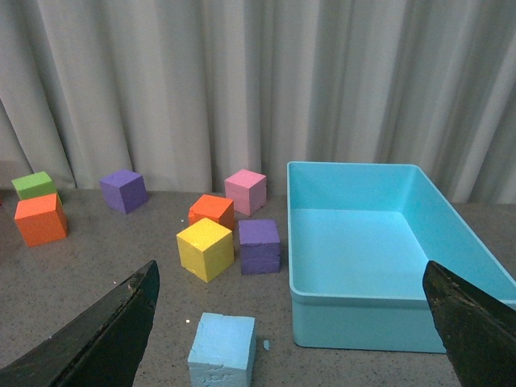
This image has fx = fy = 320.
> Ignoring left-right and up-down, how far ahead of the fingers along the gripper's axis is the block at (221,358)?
In the pointing direction, the distance still to close between the jaws and the block at (221,358) is 11.5 cm.
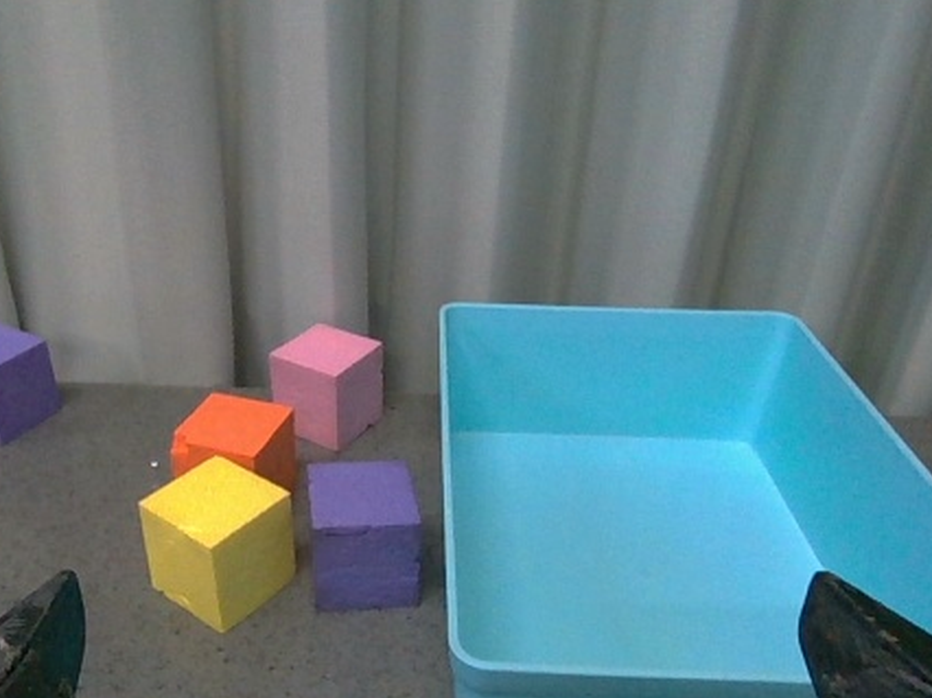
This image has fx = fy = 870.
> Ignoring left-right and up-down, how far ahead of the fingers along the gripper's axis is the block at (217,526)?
In the pointing direction, the distance still to close between the jaws and the block at (217,526) is 28.1 cm.
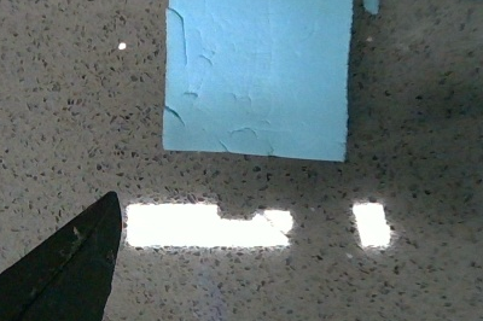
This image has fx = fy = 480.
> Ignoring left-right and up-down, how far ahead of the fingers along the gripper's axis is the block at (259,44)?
In the pointing direction, the distance still to close between the jaws and the block at (259,44) is 6.4 cm.
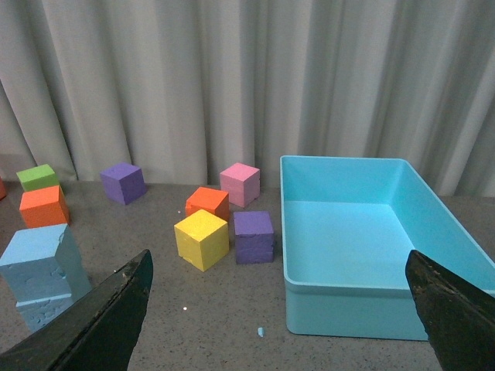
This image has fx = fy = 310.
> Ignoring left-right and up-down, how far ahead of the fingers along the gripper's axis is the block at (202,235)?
In the pointing direction, the distance still to close between the jaws and the block at (202,235) is 27.9 cm.
